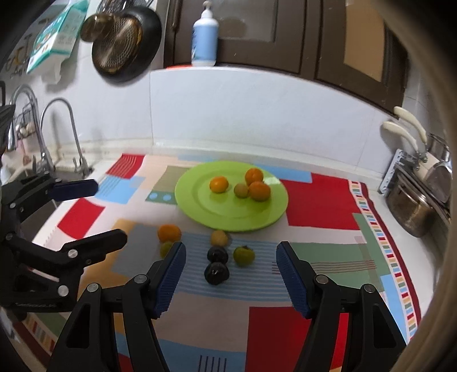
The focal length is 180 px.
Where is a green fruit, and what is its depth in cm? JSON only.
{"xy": [243, 255], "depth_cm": 22.0}
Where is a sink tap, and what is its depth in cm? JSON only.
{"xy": [83, 168], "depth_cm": 37.5}
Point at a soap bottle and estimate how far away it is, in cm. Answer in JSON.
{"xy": [208, 48], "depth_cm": 28.8}
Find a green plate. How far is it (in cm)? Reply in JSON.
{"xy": [226, 212], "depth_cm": 30.5}
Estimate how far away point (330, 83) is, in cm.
34.3
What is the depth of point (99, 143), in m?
0.429
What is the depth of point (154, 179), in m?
0.375
